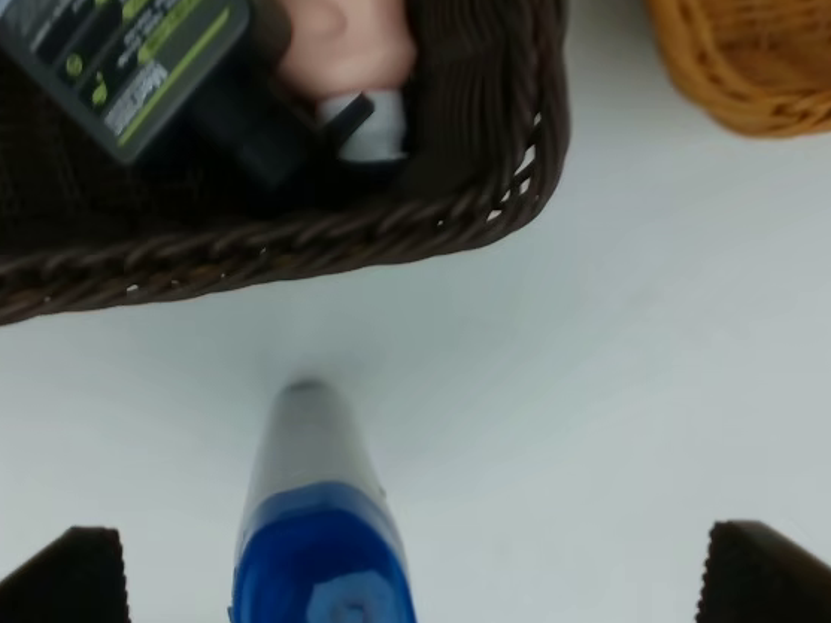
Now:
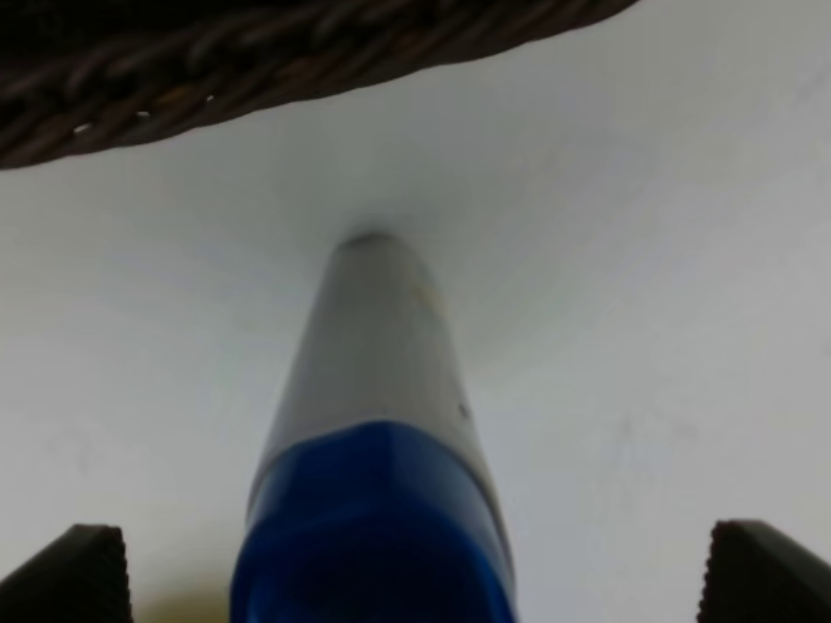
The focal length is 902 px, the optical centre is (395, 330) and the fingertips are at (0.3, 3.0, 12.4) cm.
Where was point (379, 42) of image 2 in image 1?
[338, 249]
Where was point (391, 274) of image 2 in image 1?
[322, 408]
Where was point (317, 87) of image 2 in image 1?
[296, 272]
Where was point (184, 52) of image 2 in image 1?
[209, 246]
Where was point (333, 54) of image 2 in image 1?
[307, 254]
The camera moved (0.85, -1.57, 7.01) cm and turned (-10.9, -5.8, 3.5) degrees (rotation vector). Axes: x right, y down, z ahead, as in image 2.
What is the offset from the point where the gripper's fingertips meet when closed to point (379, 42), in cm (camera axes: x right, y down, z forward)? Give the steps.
In image 1: (338, 249)
Lens distortion: small
With the camera's turn undone = (338, 249) rotated by (10.9, 5.8, -3.5) degrees = (419, 72)
Disparity in x = 419 - 379 = 40 px
Pixels from centre = 419 - 395 = 24 px
Depth = (focal length * move right - pixels from centre * move ahead) / disparity = (902 * 0.85 - 24 * 7.01) / 40 = (766.7 - 168.24) / 40 = 598.46 / 40 = 15.0 cm
Right of the camera = (x - centre x) * depth / focal length = (379 - 395) * 15.0 / 902 = -0.3 cm
Down from the camera = (y - centre y) * depth / focal length = (42 - 330) * 15.0 / 902 = -4.8 cm
Offset = (right, down, depth) - fingertips = (-0.3, -4.8, 15.0) - (0.3, 3.0, 12.4) = (-0.6, -7.8, 2.6) cm
Would closing now pinch that exact spot? no
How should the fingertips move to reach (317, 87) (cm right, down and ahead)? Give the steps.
In image 1: (296, 272)
Lens distortion: small
With the camera's turn undone = (296, 272) rotated by (10.9, 5.8, -3.5) degrees = (378, 100)
Disparity in x = 378 - 317 = 61 px
Pixels from centre = 378 - 395 = -17 px
Depth = (focal length * move right - pixels from centre * move ahead) / disparity = (902 * 0.85 - (-17) * 7.01) / 61 = (766.7 - (-119.17)) / 61 = 885.87 / 61 = 14.5 cm
Right of the camera = (x - centre x) * depth / focal length = (317 - 395) * 14.5 / 902 = -1.3 cm
Down from the camera = (y - centre y) * depth / focal length = (87 - 330) * 14.5 / 902 = -3.9 cm
Offset = (right, down, depth) - fingertips = (-1.3, -3.9, 14.5) - (0.3, 3.0, 12.4) = (-1.6, -6.9, 2.1) cm
Would closing now pinch that exact spot? no
